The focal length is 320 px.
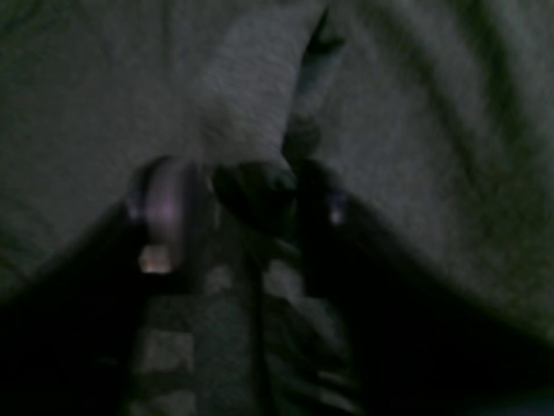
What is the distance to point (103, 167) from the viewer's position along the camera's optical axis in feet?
0.56

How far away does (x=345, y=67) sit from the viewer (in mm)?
145

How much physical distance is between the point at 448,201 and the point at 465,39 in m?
0.07

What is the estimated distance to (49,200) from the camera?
17.7 centimetres

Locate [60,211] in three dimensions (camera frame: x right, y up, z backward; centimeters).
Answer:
(-12.9, -0.2, -17.6)

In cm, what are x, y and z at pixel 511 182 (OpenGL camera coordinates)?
(9.5, 1.0, -14.0)

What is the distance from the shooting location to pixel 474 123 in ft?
0.46

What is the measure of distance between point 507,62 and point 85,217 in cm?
21.7

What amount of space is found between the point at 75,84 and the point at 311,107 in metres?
0.14

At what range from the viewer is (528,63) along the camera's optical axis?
136mm

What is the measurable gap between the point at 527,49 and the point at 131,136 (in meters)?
0.18

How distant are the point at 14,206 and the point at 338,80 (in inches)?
8.00

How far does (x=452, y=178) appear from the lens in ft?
0.47

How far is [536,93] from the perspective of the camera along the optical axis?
0.448ft

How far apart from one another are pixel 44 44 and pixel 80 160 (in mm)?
72

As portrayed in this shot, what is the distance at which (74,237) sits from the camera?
0.575 feet

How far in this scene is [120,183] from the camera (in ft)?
0.55

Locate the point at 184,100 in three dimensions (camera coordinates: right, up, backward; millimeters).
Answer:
(-48, 55, -159)
